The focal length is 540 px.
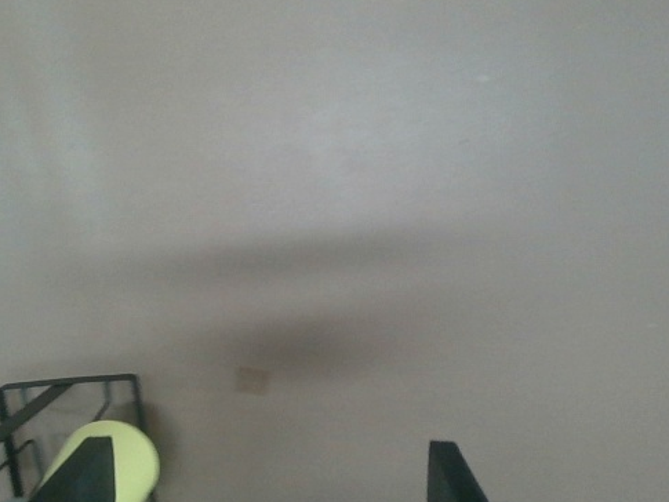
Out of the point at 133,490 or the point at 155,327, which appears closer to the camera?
the point at 133,490

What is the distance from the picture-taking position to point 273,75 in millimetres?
447

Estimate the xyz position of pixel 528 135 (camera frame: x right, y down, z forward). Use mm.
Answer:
(162, -96, 454)

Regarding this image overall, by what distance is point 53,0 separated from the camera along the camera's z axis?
0.44 meters

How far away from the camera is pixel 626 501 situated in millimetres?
492

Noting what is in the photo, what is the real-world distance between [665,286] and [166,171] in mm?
442

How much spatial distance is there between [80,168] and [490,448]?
0.44 metres

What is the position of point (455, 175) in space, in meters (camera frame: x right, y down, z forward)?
(0.102, -0.064, 0.458)

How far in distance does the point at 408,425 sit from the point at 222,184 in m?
0.27

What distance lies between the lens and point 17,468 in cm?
48.3

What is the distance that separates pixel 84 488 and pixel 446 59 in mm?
415

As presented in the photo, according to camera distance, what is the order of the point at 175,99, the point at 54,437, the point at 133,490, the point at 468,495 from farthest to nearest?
the point at 54,437, the point at 175,99, the point at 133,490, the point at 468,495

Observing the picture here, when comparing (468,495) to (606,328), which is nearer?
(468,495)

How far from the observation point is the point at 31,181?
1.496 feet

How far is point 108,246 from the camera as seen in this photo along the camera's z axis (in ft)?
1.52

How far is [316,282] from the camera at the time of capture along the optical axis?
1.535 feet

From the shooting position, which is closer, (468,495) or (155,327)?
(468,495)

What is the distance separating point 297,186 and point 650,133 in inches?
11.74

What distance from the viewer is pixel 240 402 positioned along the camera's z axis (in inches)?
18.92

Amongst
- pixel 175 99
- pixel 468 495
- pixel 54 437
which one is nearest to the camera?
pixel 468 495

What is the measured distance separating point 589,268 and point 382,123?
0.22 meters

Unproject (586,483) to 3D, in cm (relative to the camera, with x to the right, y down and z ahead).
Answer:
(23.0, 21.2, 49.0)

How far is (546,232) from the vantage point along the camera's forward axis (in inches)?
18.25
